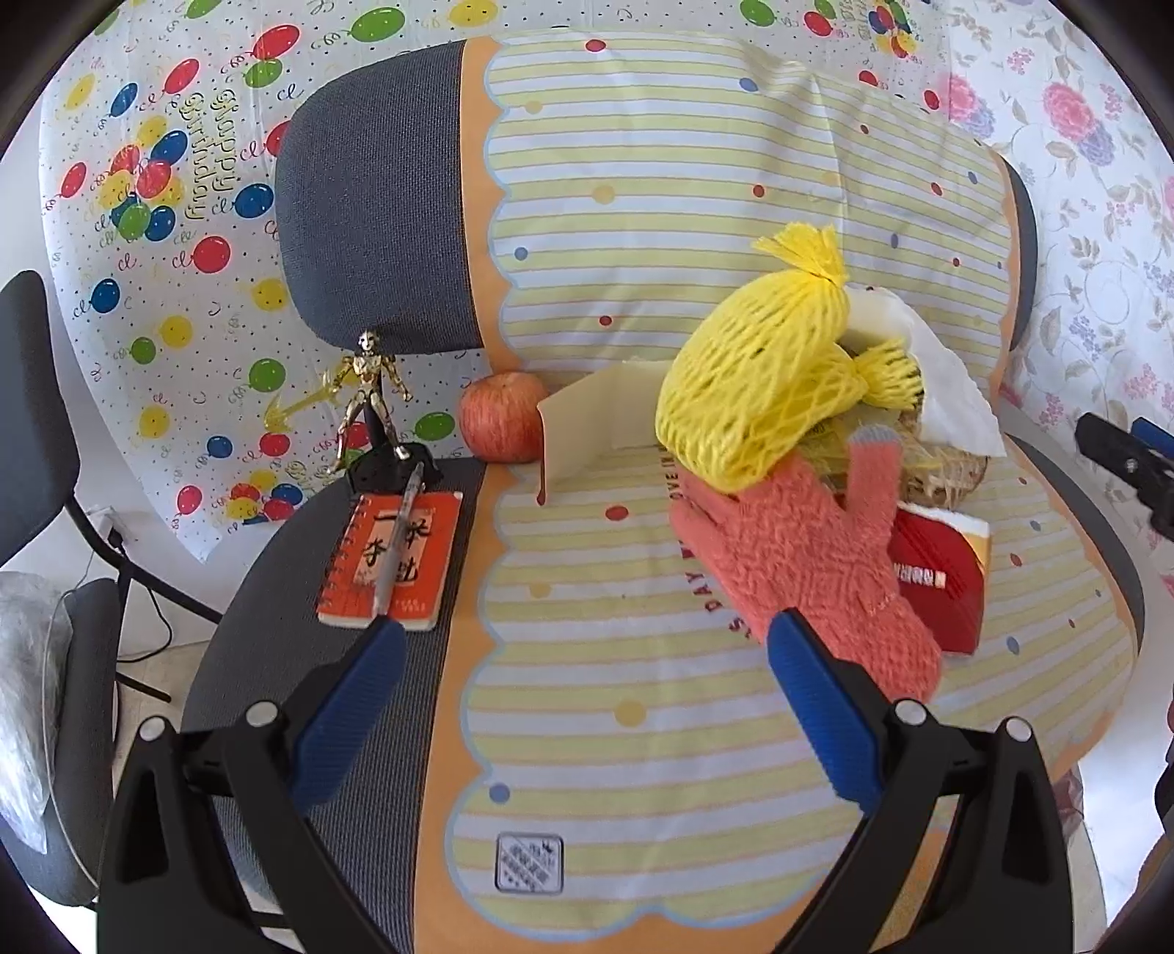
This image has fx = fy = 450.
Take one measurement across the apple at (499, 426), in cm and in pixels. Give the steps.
True size ≈ 7.3 cm
Edge pixels: (495, 463), (507, 370)
Size in the image = sqrt((507 - 495)^2 + (463 - 370)^2) = 94 px
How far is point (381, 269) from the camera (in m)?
0.286
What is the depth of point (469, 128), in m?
0.239
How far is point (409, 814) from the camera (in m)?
0.157
